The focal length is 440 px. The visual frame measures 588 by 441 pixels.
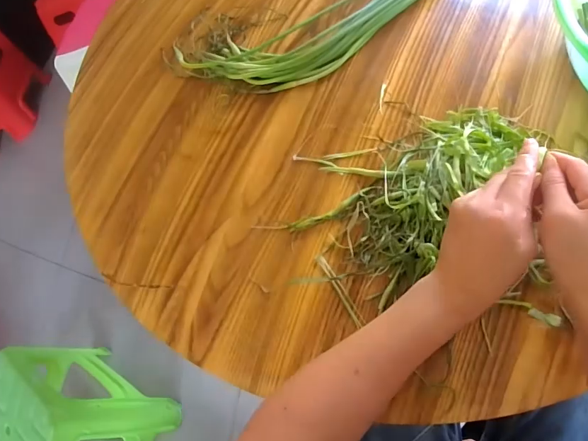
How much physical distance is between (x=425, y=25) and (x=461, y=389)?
41.8 centimetres

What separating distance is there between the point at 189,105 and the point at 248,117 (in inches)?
3.33

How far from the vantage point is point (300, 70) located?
47.7cm

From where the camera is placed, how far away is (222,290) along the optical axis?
412 millimetres

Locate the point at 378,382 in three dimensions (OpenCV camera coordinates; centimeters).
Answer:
(5.6, 11.5, 29.1)

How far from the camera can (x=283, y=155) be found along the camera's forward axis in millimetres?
451

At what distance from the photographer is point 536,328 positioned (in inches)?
12.76

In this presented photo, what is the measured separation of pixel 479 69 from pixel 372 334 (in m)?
0.331

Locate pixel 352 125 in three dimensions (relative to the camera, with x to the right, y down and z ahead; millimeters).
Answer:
(58, -99, 443)

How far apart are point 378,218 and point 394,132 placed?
0.103 meters

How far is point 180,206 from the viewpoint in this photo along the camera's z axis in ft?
1.490

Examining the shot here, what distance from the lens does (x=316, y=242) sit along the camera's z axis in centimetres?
40.5

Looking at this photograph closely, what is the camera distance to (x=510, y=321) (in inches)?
13.15

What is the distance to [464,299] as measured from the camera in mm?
272

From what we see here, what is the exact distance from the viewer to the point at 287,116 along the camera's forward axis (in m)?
0.466

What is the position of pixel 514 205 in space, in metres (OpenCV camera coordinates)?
(0.142, -0.011, 0.256)
